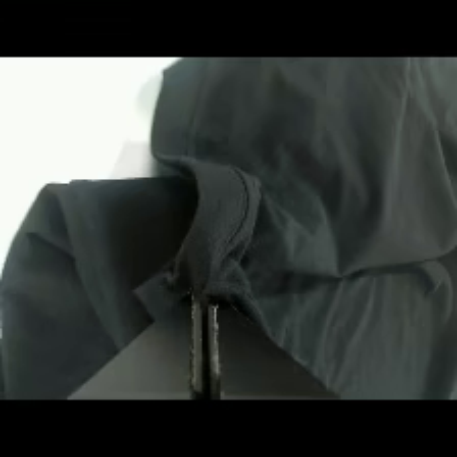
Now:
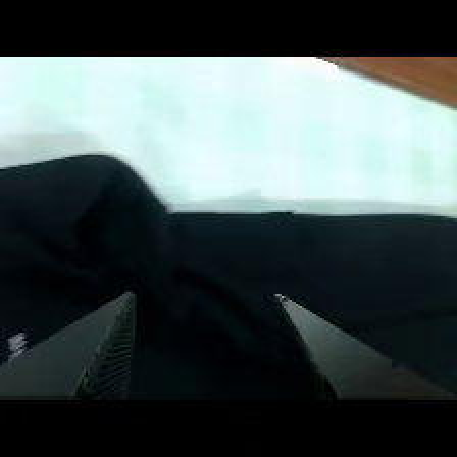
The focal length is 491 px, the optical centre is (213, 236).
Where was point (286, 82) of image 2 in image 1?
out of view
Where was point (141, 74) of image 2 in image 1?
out of view
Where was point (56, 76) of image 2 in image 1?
out of view
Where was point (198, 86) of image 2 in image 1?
out of view
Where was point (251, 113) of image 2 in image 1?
out of view
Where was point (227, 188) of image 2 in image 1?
out of view
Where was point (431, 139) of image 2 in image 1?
out of view
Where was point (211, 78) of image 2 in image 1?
out of view
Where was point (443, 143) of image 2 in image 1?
out of view
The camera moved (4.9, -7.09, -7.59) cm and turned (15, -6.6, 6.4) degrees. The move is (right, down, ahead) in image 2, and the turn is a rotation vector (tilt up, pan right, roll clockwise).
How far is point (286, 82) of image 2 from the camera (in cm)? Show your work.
In image 1: out of view, so can't triangulate
Depth ≈ 42.0 cm
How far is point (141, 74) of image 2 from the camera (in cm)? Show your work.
In image 1: out of view, so can't triangulate
Depth ≈ 34.9 cm
